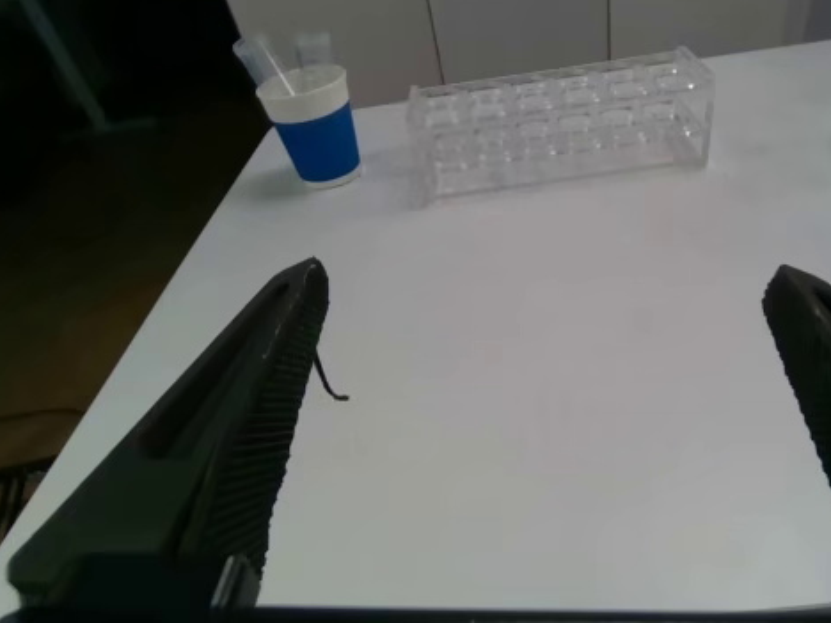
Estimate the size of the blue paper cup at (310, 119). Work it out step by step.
Actual span: about 10.0 cm
Edges: (298, 71), (327, 186)
Span in the image = sqrt((327 - 298)^2 + (186 - 71)^2) = 119 px
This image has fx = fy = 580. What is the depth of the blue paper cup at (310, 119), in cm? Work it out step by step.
Depth = focal length * actual span / span in the image = 580 * 10.0 / 119 = 48.7 cm
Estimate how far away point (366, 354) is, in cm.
35.8
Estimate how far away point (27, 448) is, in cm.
140.7
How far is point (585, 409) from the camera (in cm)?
30.5
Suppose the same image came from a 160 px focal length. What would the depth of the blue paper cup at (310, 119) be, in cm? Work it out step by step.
Depth = focal length * actual span / span in the image = 160 * 10.0 / 119 = 13.4 cm
